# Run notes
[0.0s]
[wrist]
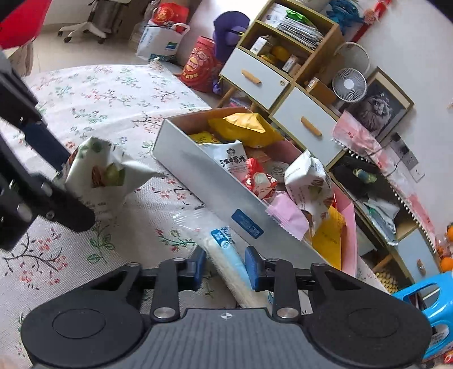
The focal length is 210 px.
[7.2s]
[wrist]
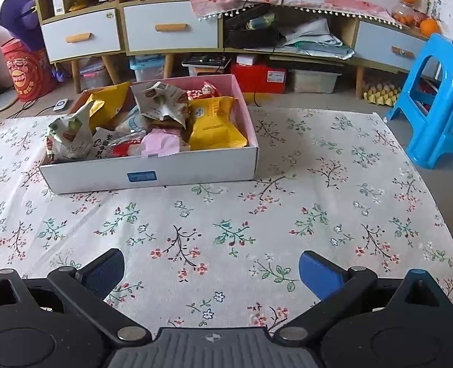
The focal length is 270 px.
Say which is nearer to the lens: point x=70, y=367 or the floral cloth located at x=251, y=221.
point x=70, y=367
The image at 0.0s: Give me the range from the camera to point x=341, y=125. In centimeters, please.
79.2 cm
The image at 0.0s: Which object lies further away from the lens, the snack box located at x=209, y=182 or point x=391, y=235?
point x=391, y=235
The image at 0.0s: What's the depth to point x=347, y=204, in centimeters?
31.4 cm
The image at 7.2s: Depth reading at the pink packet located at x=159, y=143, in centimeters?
27.2 cm
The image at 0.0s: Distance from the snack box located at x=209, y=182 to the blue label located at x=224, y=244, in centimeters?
7.0 cm
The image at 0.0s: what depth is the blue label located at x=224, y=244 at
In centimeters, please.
13.6 cm
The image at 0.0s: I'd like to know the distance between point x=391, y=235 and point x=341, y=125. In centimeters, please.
58.1 cm
